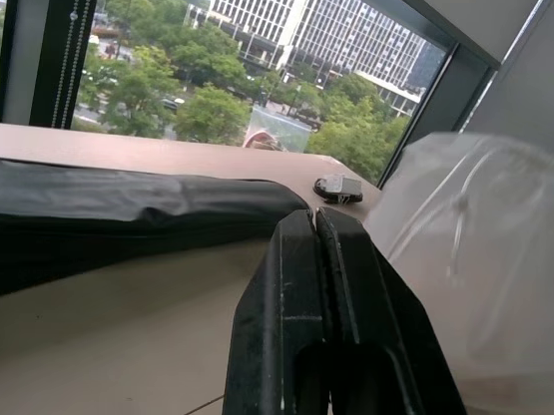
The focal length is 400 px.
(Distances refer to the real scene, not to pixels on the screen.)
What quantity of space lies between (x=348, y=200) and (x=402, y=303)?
660 millimetres

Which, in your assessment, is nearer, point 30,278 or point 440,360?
point 440,360

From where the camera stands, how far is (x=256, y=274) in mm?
75

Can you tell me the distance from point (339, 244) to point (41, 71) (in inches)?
30.16

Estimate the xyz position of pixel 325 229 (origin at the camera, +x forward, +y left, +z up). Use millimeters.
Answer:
(80, -10, -4)

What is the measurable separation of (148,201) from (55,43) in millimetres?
499

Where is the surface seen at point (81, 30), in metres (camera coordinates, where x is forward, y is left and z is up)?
(0.638, 0.325, 0.295)

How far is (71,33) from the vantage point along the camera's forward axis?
0.642 meters

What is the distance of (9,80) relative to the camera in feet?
2.566

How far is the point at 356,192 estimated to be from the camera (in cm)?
70.9

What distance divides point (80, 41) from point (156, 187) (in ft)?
1.451

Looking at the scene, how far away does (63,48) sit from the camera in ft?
2.153

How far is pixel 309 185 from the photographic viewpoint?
28.45 inches

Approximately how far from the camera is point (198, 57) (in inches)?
38.41

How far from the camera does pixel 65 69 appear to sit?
2.195 ft

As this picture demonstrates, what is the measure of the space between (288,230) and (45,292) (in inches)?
9.86

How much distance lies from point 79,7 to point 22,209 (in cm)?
53.2

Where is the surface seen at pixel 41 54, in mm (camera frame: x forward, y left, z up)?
(648, 398, 259)

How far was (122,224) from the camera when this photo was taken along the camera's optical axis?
288mm
